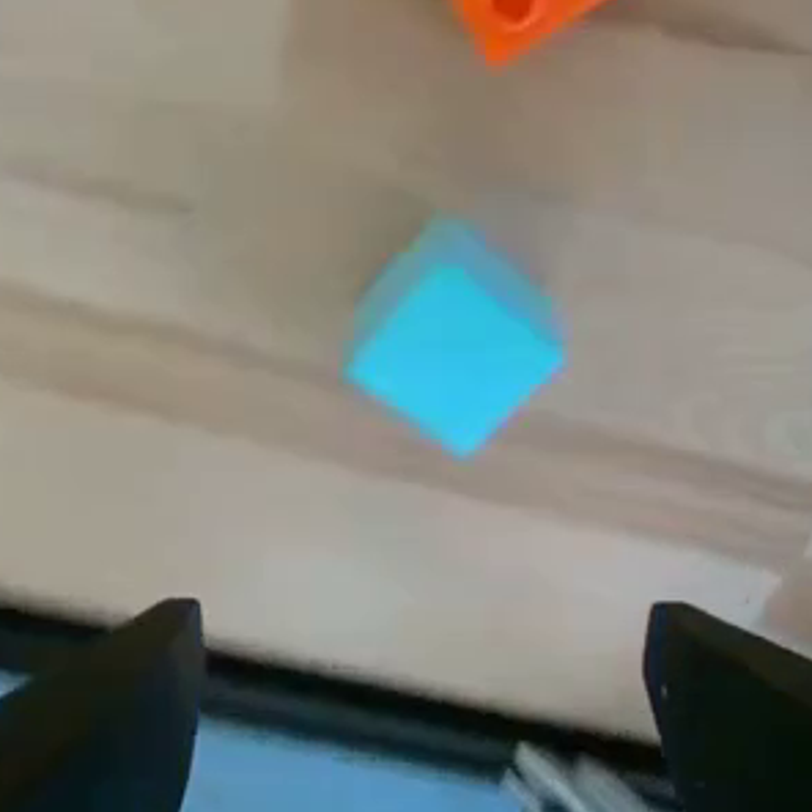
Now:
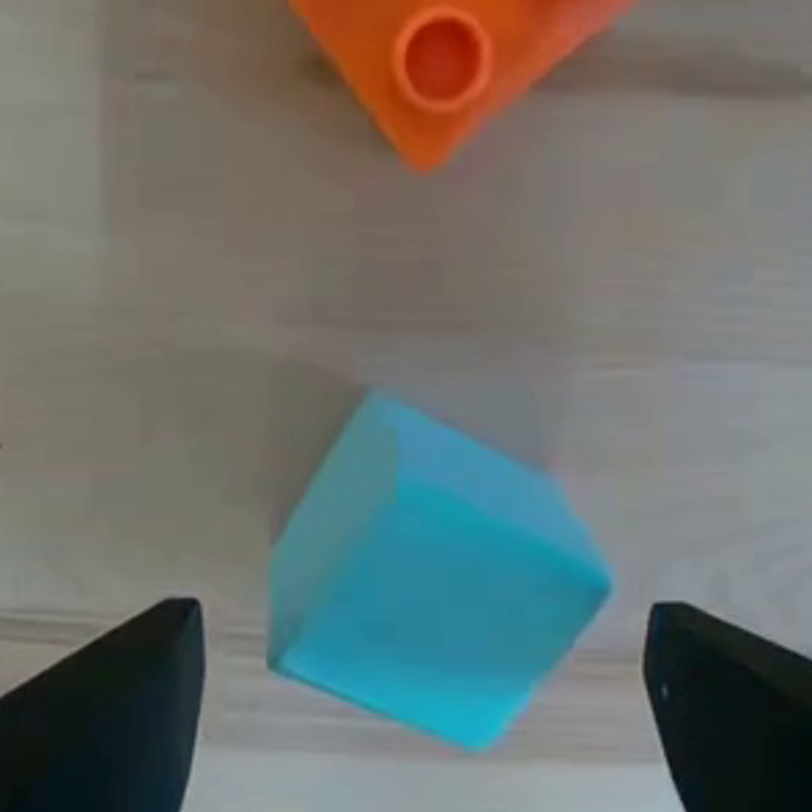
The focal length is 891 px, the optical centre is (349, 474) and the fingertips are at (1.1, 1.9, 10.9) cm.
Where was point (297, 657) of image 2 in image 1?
[355, 369]
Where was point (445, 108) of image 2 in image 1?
[515, 28]
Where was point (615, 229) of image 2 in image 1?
[620, 130]
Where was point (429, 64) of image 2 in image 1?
out of view
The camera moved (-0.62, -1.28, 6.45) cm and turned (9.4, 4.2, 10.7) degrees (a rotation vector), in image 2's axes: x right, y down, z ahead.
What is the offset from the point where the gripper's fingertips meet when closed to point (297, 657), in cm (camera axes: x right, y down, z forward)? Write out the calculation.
Same point in image 1: (355, 369)
Lens distortion: small
Corrected for the turn = (355, 369) rotated by (-9.4, -4.2, -10.7) degrees = (284, 522)
Disparity in y = 522 - 657 = -135 px
Pixels from centre = 522 - 474 = 48 px
Depth = (focal length · move down - pixels from centre · move ahead) / disparity = (891 · (-1.28) - 48 · 6.45) / (-135) = (-1140.48 - 309.6) / (-135) = -1450.08 / (-135) = 10.7 cm
Right of the camera = (x - centre x) · depth / focal length = (297 - 349) · 10.7 / 891 = -0.6 cm
Down from the camera = (y - centre y) · depth / focal length = (657 - 474) · 10.7 / 891 = 2.2 cm
Offset = (right, down, depth) - fingertips = (-0.6, 2.2, 10.7) - (1.1, 1.9, 10.9) = (-1.7, 0.3, -0.2) cm
If I closed now, would that point be between the fingertips? yes
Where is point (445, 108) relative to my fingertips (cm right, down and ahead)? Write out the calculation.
Same point in image 1: (515, 28)
Lens distortion: small
Corrected for the turn = (515, 28) rotated by (-9.4, -4.2, -10.7) degrees = (374, 185)
Disparity in y = 185 - 108 = 77 px
Pixels from centre = 185 - 474 = -289 px
Depth = (focal length · move down - pixels from centre · move ahead) / disparity = (891 · (-1.28) - (-289) · 6.45) / 77 = (-1140.48 - (-1864.05)) / 77 = 723.57 / 77 = 9.4 cm
Right of the camera = (x - centre x) · depth / focal length = (445 - 349) · 9.4 / 891 = 1.0 cm
Down from the camera = (y - centre y) · depth / focal length = (108 - 474) · 9.4 / 891 = -3.9 cm
Offset = (right, down, depth) - fingertips = (1.0, -3.9, 9.4) - (1.1, 1.9, 10.9) = (-0.1, -5.8, -1.5) cm
If I closed now, would that point be between the fingertips? no
